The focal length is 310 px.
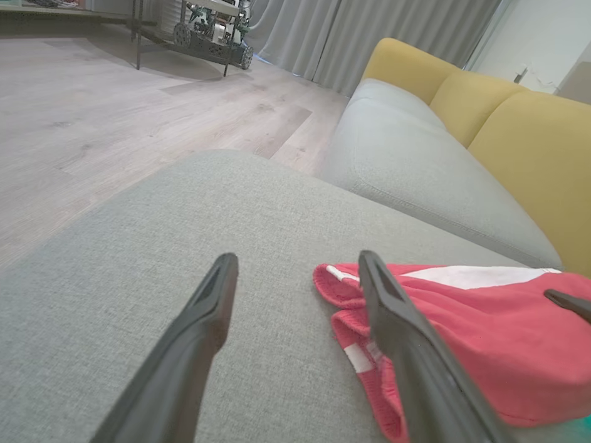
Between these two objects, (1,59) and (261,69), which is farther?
(261,69)

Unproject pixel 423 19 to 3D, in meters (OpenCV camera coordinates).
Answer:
(1.315, -2.075, 3.160)

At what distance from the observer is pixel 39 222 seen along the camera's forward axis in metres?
0.717

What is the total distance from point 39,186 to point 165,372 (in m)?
0.998

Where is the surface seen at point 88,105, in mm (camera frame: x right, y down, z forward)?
(-841, -472, 1243)

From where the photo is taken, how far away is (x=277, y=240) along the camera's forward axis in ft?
1.012

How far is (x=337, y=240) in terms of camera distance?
1.121 ft

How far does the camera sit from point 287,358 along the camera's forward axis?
8.17 inches

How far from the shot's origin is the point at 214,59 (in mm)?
2389

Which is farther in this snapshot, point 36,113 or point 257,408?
point 36,113

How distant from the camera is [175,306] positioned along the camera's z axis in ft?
0.704

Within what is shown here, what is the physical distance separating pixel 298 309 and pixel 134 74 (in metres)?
1.933

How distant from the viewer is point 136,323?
19.7 centimetres

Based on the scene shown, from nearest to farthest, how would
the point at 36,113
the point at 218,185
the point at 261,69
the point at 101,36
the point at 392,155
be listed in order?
1. the point at 218,185
2. the point at 392,155
3. the point at 36,113
4. the point at 101,36
5. the point at 261,69

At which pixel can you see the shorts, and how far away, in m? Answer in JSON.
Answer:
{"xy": [489, 346], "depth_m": 0.216}

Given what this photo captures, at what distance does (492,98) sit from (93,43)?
2340mm

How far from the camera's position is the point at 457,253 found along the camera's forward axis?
0.418m

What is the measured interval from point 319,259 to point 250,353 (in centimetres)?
12.5
